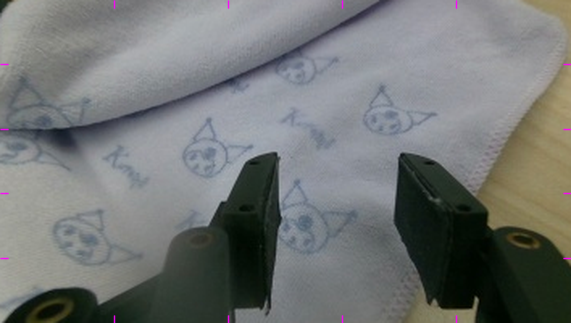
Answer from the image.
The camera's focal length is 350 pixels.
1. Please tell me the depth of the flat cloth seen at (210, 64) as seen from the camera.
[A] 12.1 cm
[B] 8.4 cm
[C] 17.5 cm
C
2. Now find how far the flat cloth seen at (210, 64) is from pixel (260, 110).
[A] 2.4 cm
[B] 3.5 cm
B
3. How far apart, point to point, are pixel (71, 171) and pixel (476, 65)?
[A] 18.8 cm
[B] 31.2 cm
A
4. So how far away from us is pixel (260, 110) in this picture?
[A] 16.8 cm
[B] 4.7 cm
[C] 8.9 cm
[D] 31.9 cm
A
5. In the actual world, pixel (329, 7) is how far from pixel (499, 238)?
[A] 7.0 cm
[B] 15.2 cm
B
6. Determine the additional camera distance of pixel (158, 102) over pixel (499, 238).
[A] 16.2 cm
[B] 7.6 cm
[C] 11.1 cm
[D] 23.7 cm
C
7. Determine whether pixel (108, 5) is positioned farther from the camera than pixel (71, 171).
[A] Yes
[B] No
A
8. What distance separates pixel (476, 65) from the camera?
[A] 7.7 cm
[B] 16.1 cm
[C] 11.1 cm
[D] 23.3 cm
B
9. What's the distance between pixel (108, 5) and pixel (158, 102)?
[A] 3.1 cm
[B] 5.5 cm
B
